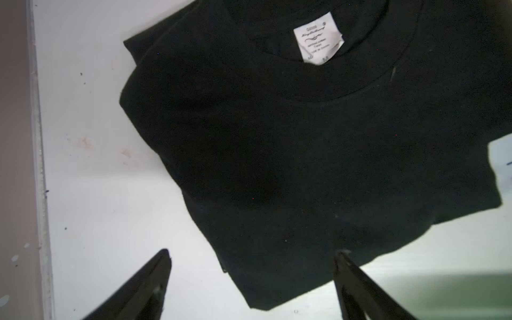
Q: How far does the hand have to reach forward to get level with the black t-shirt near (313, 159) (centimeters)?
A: 6.3 centimeters
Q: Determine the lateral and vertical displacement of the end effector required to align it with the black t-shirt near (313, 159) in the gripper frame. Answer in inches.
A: right: 1.9 inches, up: 0.9 inches
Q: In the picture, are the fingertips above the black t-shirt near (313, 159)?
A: no
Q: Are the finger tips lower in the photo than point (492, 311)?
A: no
